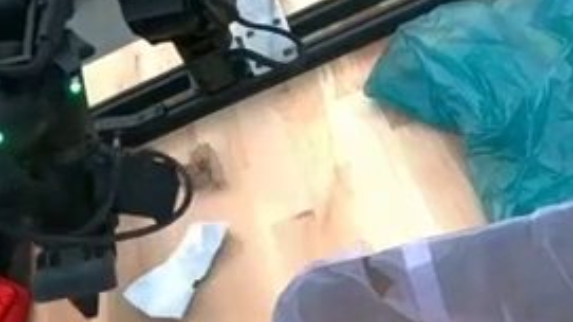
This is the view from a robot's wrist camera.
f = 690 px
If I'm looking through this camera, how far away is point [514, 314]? 25.6 cm
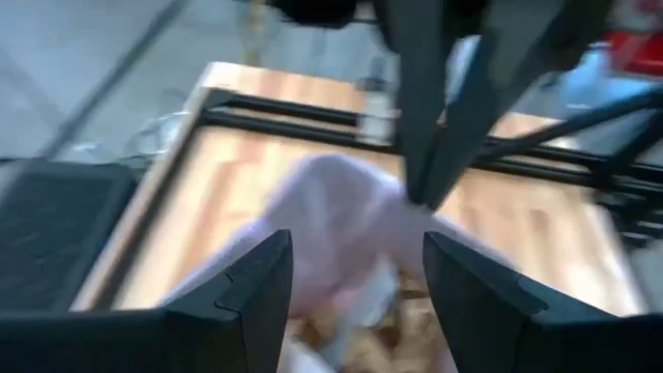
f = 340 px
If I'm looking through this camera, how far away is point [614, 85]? 195.0 cm
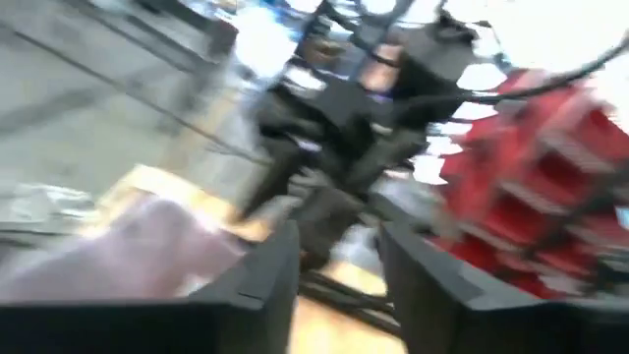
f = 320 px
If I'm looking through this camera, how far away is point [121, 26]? 283.8 cm
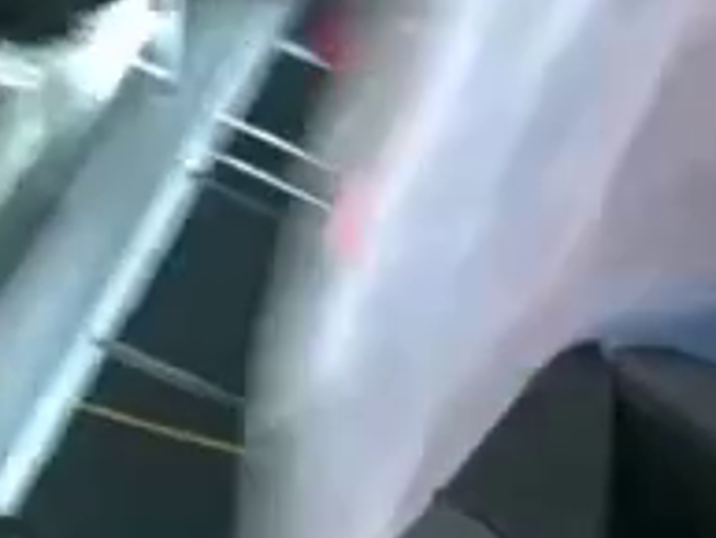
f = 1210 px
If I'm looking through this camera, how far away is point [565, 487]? 7.7 cm
